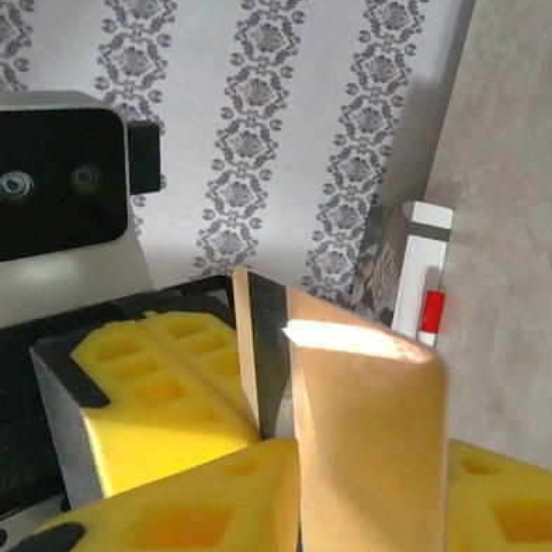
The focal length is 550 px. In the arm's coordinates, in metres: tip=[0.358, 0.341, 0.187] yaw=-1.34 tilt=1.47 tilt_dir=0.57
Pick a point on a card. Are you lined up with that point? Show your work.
Card: at (367, 392)
Spot straight below the gripper: (363, 466)
Gap right in the image ≈ 0.015 m
Gap up in the image ≈ 0.005 m
Image right, in the arm's axes = (cos(yaw), sin(yaw)) = (cos(-1.34), sin(-1.34)) = (0.229, -0.973)
Image up, in the arm's axes = (-sin(yaw), cos(yaw)) = (0.973, 0.229)
Move = gap right × image right + gap up × image up = 0.015 × (0.229, -0.973) + 0.005 × (0.973, 0.229) = (0.008, -0.013) m
New position = tip + move = (0.358, 0.341) + (0.008, -0.013) = (0.366, 0.328) m
Distance to move = √(0.008² + (-0.013)²) = 0.015 m
Lined up (within 0.02 m)? 0.015 < 0.02, so yes
